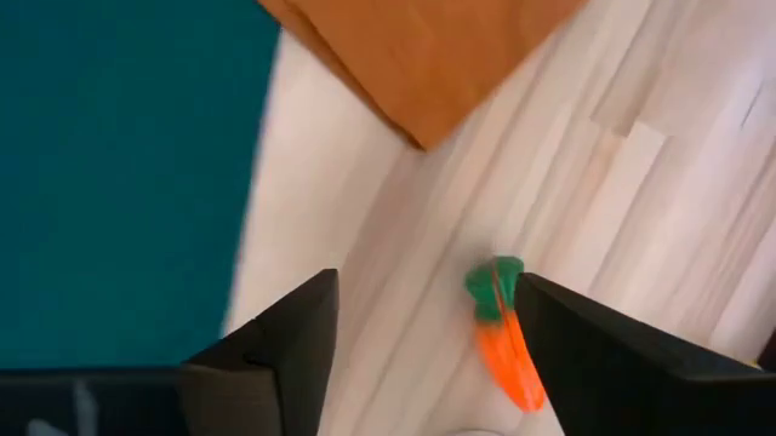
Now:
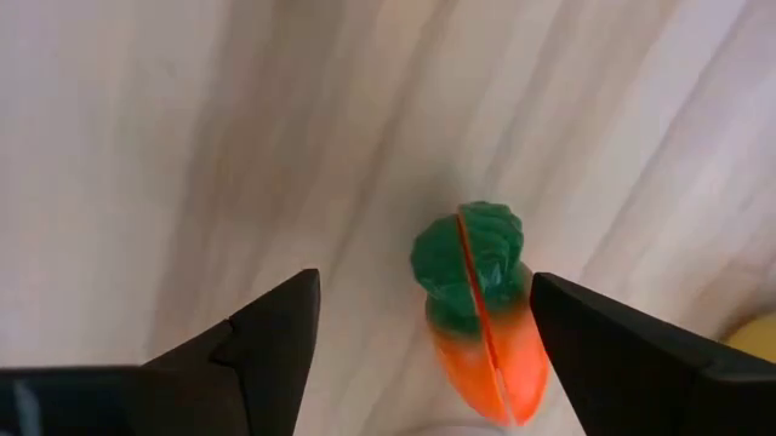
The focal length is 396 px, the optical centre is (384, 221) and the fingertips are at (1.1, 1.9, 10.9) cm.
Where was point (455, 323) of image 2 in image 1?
[489, 315]
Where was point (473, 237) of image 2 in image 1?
[499, 270]
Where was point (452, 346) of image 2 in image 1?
[488, 331]
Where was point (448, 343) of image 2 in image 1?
[486, 329]
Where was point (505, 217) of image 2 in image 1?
[517, 262]
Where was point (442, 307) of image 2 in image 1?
[482, 307]
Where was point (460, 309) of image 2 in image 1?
[491, 305]
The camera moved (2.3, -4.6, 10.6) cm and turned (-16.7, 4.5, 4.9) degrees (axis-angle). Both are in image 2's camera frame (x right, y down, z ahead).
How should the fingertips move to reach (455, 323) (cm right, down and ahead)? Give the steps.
In image 1: (489, 315)
Lens distortion: small
With the camera's turn undone = (489, 315) rotated by (16.7, -4.5, -4.9) degrees = (457, 190)
Shift in y = 190 - 323 = -133 px
Pixels from centre = 190 - 221 = -31 px
Depth = (focal length · move down - pixels from centre · move ahead) / shift = (396 · (-4.6) - (-31) · 10.6) / (-133) = (-1821.6 - (-328.6)) / (-133) = -1493 / (-133) = 11.2 cm
Right of the camera = (x - centre x) · depth / focal length = (455 - 384) · 11.2 / 396 = 2.0 cm
Down from the camera = (y - centre y) · depth / focal length = (323 - 221) · 11.2 / 396 = 2.9 cm
From the fingertips = (right, down, depth) - fingertips = (2.0, 2.9, 11.2) - (1.1, 1.9, 10.9) = (0.9, 1.0, 0.3) cm
Would closing now pinch that exact spot? maybe
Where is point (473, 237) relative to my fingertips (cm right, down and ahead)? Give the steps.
In image 1: (499, 270)
Lens distortion: small
With the camera's turn undone = (499, 270) rotated by (16.7, -4.5, -4.9) degrees = (466, 145)
Shift in y = 145 - 237 = -92 px
Pixels from centre = 145 - 221 = -76 px
Depth = (focal length · move down - pixels from centre · move ahead) / shift = (396 · (-4.6) - (-76) · 10.6) / (-92) = (-1821.6 - (-805.6)) / (-92) = -1016 / (-92) = 11.0 cm
Right of the camera = (x - centre x) · depth / focal length = (473 - 384) · 11.0 / 396 = 2.5 cm
Down from the camera = (y - centre y) · depth / focal length = (237 - 221) · 11.0 / 396 = 0.4 cm
From the fingertips = (right, down, depth) - fingertips = (2.5, 0.4, 11.0) - (1.1, 1.9, 10.9) = (1.4, -1.5, 0.1) cm
Would closing now pinch that exact spot? maybe
